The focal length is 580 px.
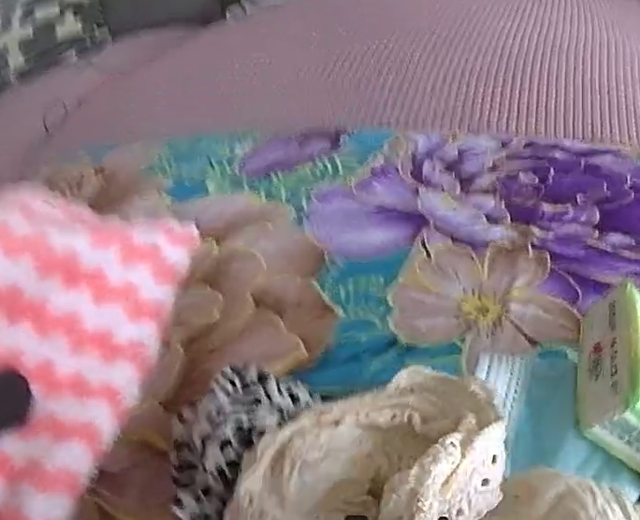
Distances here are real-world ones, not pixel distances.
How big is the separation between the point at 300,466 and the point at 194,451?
54 mm

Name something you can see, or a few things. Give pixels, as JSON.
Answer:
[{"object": "limp cream lace garment", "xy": [378, 469]}]

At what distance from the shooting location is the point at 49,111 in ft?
2.48

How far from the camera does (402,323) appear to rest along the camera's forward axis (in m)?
0.23

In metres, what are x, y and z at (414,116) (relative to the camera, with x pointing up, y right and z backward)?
(0.105, 0.065, -0.404)

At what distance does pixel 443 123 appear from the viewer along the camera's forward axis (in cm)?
38.8

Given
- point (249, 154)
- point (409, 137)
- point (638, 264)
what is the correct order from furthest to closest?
point (249, 154) > point (409, 137) > point (638, 264)

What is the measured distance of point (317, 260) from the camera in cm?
28.4

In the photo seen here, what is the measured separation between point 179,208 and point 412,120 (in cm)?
17.1

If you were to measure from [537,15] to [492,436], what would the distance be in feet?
1.81

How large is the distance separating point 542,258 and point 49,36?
1.14 meters

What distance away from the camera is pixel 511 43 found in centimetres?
47.6

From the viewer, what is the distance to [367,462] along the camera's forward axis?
126 mm

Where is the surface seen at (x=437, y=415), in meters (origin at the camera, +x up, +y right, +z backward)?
(-0.037, 0.028, -0.131)

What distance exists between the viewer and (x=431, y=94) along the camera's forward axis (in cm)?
42.5

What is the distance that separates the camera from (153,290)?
0.20 metres

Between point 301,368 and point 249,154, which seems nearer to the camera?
point 301,368
